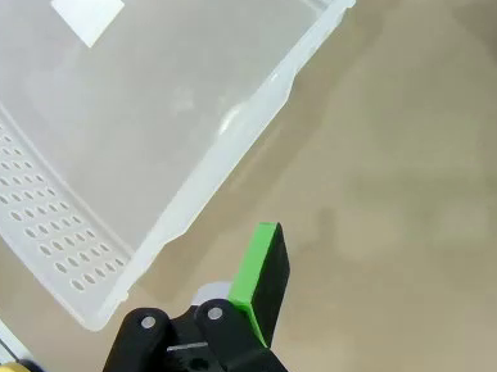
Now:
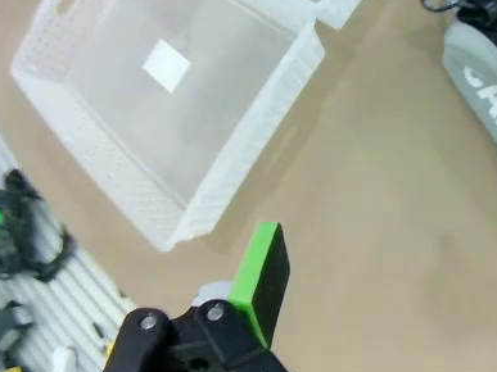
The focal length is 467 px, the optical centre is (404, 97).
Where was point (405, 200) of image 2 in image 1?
[442, 241]
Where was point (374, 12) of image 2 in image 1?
out of view
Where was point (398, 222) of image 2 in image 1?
[431, 270]
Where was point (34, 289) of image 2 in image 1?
out of view
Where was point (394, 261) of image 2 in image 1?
[422, 320]
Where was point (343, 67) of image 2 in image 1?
[366, 43]
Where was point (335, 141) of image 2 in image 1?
[348, 152]
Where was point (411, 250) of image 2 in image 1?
[445, 306]
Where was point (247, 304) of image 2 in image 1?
on the gripper
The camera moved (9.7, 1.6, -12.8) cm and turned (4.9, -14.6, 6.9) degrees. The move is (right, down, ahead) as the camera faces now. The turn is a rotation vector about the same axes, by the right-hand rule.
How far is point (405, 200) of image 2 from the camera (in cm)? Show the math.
In image 1: (442, 241)
Lens distortion: too large to triangulate
Depth ≈ 36.8 cm
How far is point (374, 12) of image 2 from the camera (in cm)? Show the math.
In image 1: out of view, so can't triangulate
Depth ≈ 40.7 cm
